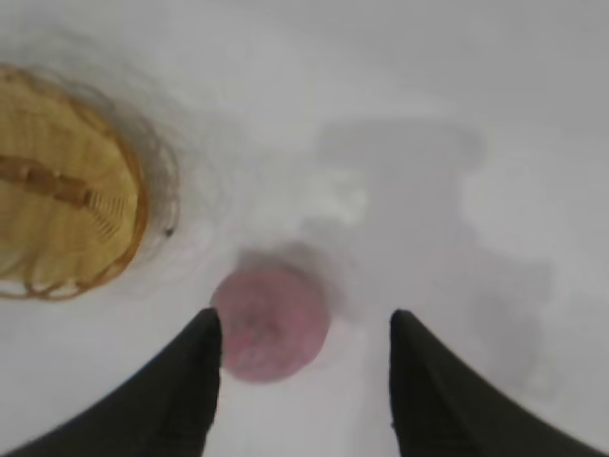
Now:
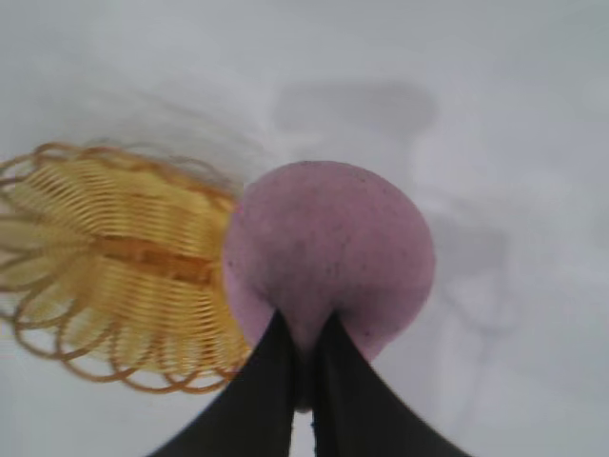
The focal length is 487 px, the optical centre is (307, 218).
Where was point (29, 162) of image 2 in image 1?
out of view
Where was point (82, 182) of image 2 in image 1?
out of view
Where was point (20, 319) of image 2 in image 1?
out of view
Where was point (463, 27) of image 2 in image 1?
out of view
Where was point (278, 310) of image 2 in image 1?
moved
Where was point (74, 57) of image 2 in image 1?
out of view
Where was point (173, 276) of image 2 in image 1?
[54, 197]
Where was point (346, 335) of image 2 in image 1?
on the gripper
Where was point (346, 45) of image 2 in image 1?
out of view
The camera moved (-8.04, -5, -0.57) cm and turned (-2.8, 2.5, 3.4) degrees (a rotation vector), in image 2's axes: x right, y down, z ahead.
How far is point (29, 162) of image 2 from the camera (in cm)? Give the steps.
Match in image 1: out of view, so can't triangulate
Estimated depth ~ 25.9 cm
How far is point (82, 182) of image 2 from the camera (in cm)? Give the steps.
Match in image 1: out of view, so can't triangulate
Estimated depth ~ 27.3 cm
